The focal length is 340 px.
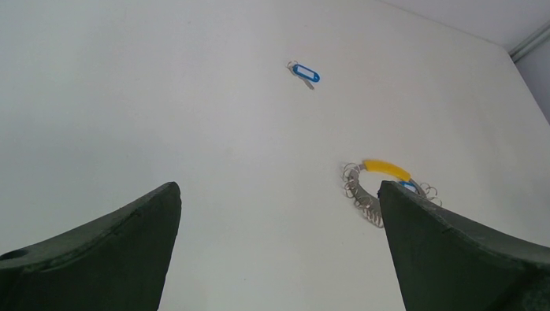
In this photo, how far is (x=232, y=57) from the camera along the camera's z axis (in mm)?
509

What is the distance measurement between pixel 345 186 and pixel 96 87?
1.106 ft

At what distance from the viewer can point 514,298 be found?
0.063 meters

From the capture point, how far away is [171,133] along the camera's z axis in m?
0.409

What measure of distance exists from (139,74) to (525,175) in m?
0.714

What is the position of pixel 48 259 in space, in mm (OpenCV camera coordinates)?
(-45, 21, 69)

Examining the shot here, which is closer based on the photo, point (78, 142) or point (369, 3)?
point (78, 142)

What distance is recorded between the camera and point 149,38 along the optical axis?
0.467m

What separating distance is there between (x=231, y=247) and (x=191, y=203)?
65 mm

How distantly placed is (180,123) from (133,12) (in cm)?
19.1

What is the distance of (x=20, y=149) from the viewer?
34.0 cm

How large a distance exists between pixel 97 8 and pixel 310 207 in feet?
1.279

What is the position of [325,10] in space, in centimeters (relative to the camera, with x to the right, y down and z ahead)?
(10.0, -28.9, 66.8)

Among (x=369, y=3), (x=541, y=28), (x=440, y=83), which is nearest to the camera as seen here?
(x=440, y=83)

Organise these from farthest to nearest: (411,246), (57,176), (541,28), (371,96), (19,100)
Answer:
(541,28), (371,96), (19,100), (57,176), (411,246)

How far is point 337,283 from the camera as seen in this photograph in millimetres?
394

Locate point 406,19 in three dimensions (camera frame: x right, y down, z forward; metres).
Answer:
(0.311, -0.321, 0.782)

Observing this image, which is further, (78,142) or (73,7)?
(73,7)

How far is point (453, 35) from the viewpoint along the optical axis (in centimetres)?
83.6

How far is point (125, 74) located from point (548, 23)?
1027 mm

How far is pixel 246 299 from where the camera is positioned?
1.147 feet

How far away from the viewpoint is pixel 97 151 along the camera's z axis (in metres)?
0.366

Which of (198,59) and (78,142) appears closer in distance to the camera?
(78,142)
